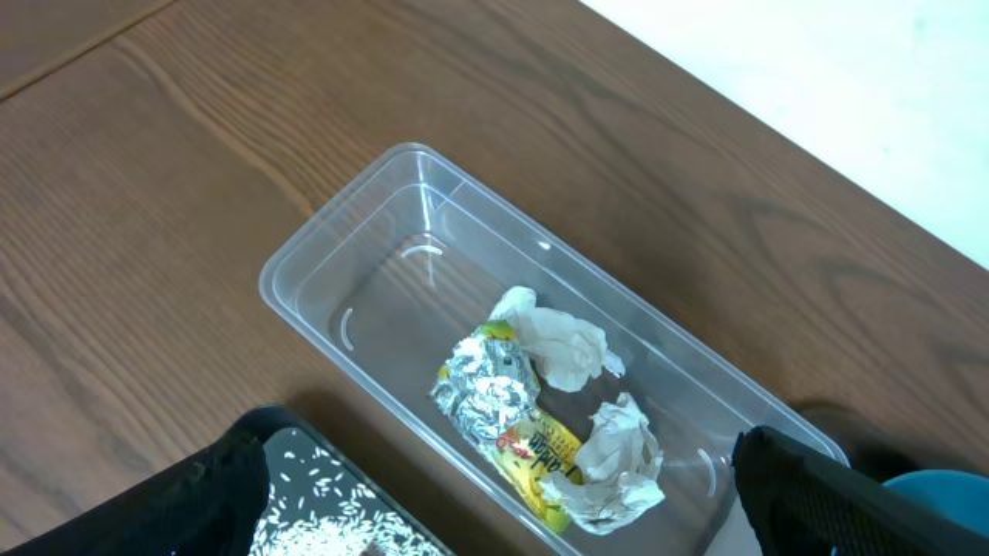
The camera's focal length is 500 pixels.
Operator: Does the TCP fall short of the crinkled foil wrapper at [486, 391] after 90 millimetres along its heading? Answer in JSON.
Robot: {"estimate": true}
